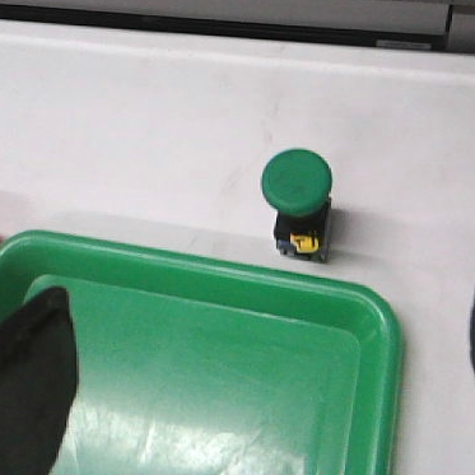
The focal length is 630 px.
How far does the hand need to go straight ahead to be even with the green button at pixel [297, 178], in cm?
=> Roughly 20.8 cm
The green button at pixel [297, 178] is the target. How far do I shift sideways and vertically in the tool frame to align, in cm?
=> Right: 1.2 cm, down: 5.7 cm
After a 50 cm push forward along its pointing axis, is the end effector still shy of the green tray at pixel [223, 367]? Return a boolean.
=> False
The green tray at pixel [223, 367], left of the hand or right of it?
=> Left
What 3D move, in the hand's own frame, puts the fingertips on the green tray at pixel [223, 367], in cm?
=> Left: 2.9 cm, down: 17.0 cm, forward: 19.8 cm
